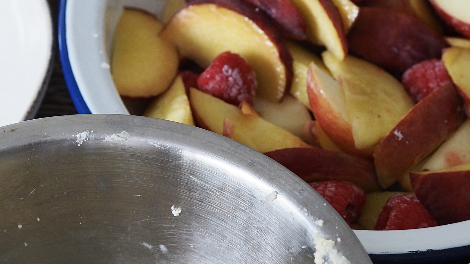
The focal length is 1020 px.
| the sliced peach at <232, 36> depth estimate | 45.3 cm |
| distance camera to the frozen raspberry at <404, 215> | 41.4 cm |
